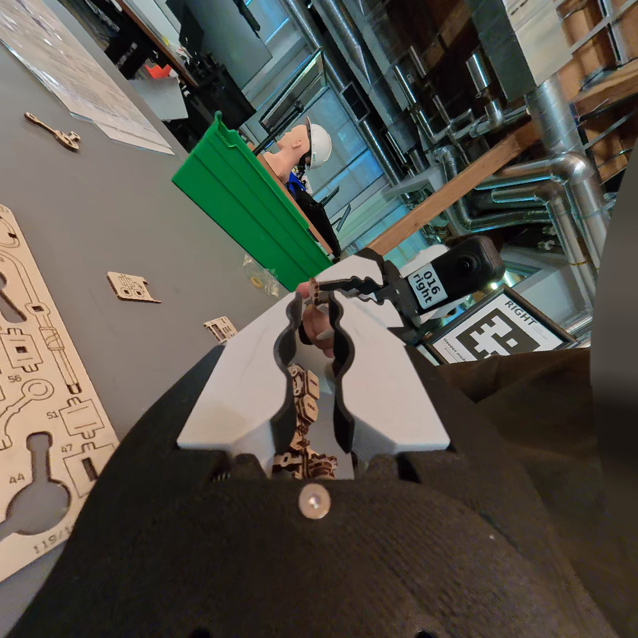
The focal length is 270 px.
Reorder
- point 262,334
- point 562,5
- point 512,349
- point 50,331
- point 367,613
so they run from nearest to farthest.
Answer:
1. point 367,613
2. point 262,334
3. point 50,331
4. point 512,349
5. point 562,5

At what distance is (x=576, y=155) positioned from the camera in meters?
1.951

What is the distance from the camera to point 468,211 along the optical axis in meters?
3.682

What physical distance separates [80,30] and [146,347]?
2.099ft

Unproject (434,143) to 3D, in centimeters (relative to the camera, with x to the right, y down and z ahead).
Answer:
(163.4, -247.7, 377.6)

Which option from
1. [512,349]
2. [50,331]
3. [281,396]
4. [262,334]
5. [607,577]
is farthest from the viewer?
[512,349]

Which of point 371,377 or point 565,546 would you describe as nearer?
point 371,377

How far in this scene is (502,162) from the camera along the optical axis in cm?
253.3

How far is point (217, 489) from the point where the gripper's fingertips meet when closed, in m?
0.113

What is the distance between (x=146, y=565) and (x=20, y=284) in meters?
0.151

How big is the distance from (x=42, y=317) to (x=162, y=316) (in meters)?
0.071

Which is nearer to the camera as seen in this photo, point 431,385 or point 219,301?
point 431,385

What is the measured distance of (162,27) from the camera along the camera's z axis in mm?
4584

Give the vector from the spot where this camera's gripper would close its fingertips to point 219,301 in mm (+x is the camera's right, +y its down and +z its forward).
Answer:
(-103, -4, 125)

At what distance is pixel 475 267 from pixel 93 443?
0.278 meters

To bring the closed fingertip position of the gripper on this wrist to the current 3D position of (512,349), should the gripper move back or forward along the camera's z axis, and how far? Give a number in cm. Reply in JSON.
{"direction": "forward", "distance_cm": 61.4}

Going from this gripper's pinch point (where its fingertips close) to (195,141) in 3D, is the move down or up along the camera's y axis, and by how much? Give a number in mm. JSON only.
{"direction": "up", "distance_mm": 1782}

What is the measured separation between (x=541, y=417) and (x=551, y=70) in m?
2.822

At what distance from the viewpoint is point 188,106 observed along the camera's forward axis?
254.8cm

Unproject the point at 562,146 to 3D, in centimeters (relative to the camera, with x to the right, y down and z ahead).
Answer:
(190.9, -135.4, 209.9)

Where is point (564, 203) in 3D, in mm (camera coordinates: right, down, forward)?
(2036, -957, 2217)

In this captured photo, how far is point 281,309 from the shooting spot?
115 mm

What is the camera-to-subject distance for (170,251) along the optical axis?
0.258 meters

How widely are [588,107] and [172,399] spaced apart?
3468 millimetres

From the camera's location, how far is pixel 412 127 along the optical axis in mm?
4409

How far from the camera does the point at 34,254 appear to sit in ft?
0.472

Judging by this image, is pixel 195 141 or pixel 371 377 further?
pixel 195 141
